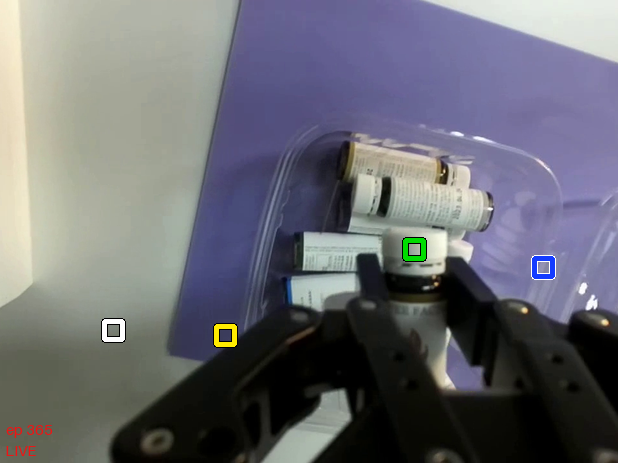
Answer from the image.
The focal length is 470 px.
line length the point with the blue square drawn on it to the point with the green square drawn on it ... 210 millimetres
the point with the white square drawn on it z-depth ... 326 millimetres
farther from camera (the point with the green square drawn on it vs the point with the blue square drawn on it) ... the point with the blue square drawn on it
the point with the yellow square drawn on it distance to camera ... 329 millimetres
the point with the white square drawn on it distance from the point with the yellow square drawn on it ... 75 millimetres
